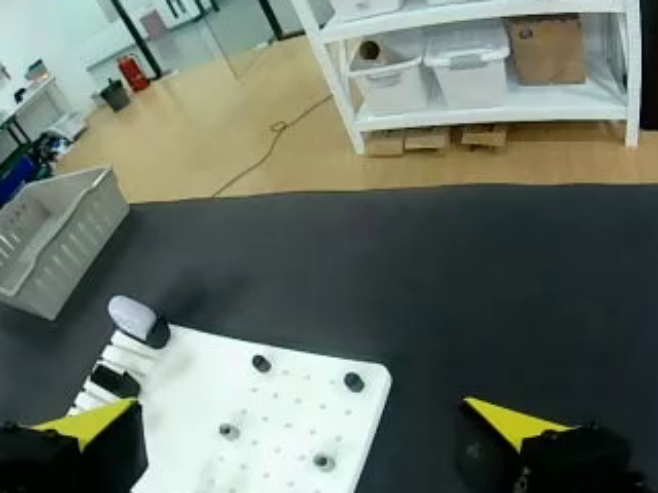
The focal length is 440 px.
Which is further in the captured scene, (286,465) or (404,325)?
(404,325)

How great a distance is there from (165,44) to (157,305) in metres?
4.255

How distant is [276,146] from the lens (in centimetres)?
215.2

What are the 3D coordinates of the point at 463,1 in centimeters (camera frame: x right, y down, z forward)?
(44.4, -80.5, 121.2)

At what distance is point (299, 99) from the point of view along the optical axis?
244.5 centimetres

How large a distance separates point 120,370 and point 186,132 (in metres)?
2.636

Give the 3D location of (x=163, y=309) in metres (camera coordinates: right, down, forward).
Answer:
(-0.174, 0.066, 0.433)

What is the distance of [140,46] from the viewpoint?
3.836 m

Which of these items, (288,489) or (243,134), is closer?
(288,489)

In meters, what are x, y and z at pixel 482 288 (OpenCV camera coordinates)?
(0.117, 0.032, 0.317)

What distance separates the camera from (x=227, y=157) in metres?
2.270

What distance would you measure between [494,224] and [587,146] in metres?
1.376

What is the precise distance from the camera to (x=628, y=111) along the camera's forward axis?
1238 millimetres

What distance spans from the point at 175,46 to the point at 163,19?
316 millimetres

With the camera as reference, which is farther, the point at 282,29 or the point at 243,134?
the point at 282,29

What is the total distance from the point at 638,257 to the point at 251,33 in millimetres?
3885

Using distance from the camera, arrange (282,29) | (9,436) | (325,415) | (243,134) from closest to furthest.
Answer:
(9,436)
(325,415)
(243,134)
(282,29)

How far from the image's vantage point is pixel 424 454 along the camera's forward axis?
0.810 ft

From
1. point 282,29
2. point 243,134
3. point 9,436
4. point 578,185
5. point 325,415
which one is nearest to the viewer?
point 9,436

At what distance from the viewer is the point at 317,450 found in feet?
0.878

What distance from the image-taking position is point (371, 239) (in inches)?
15.61

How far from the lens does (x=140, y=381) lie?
363 millimetres

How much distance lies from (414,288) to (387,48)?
1.367 m
